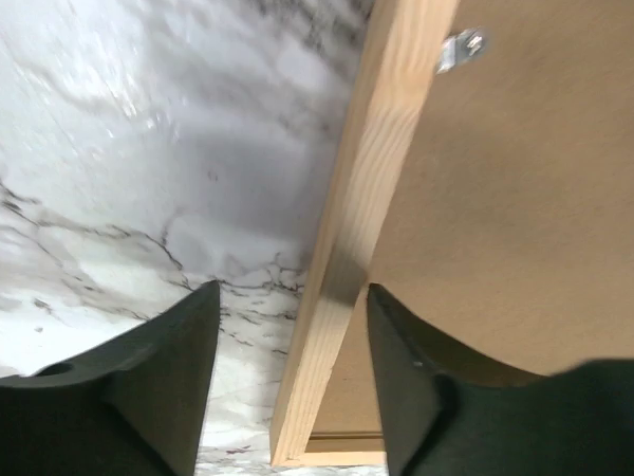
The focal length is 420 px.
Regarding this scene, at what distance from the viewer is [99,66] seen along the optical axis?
0.111m

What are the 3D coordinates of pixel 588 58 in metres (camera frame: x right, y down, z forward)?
(0.080, -0.053, 0.122)

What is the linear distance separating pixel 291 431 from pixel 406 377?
12.4 cm

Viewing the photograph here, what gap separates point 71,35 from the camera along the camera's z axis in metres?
0.106

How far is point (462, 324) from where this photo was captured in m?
0.186

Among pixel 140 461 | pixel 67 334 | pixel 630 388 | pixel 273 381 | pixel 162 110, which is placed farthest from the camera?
pixel 273 381

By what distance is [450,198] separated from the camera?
0.146 metres

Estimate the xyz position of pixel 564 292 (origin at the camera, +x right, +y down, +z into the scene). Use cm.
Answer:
(10.9, 2.4, 18.2)

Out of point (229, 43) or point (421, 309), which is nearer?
point (229, 43)

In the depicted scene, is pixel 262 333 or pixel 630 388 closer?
pixel 630 388

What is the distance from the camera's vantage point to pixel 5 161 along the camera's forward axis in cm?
12.2

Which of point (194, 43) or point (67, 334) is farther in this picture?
point (67, 334)

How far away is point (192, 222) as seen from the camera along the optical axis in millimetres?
143

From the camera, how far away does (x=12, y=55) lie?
0.350ft

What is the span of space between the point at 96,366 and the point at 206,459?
192 mm

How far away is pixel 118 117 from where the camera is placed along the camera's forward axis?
120mm

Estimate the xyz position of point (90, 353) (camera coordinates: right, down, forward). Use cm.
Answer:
(-4.7, 2.4, 8.4)

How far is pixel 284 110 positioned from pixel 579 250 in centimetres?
13.2

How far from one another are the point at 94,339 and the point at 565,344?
0.720ft

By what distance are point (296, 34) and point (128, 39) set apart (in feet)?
0.147

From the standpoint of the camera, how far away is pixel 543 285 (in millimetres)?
177

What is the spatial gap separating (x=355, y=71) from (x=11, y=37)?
9.1 cm

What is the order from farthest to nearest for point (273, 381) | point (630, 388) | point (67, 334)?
point (273, 381) > point (67, 334) > point (630, 388)
